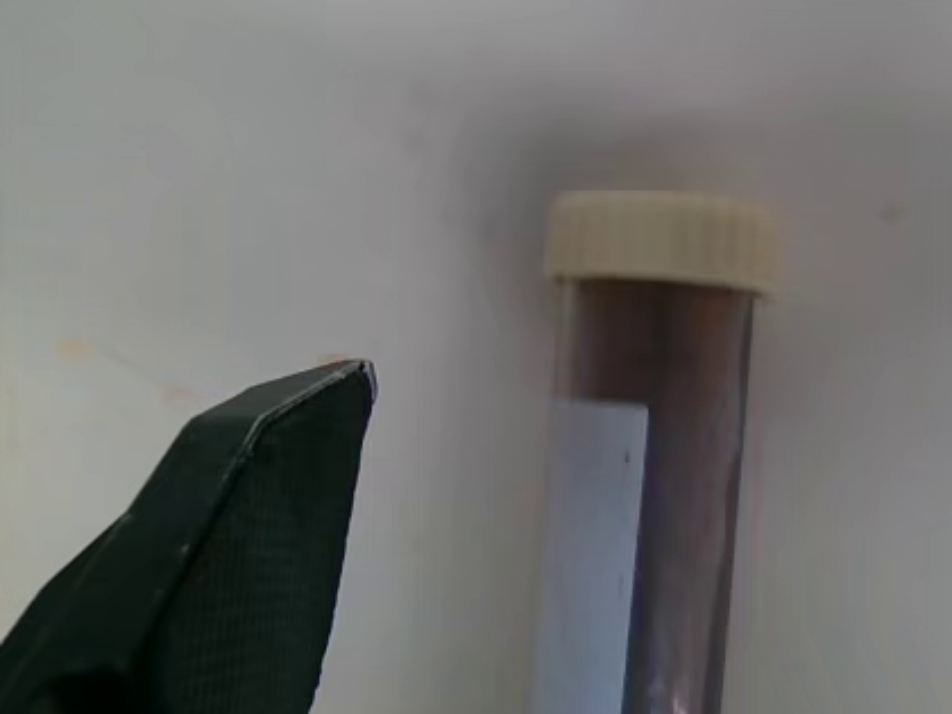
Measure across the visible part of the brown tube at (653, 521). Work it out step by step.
Actual size: about 2.6 cm
Edges: (550, 516), (734, 526)
Size in the image = sqrt((734 - 550)^2 + (526 - 516)^2) = 184 px
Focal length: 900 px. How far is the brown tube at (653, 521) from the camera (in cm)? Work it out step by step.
Depth = focal length * actual size / size in the image = 900 * 2.6 / 184 = 12.7 cm
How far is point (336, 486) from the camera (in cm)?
8.9
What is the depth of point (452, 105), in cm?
15.7
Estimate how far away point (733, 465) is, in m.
0.130
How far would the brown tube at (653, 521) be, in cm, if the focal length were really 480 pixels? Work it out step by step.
Depth = focal length * actual size / size in the image = 480 * 2.6 / 184 = 6.8 cm
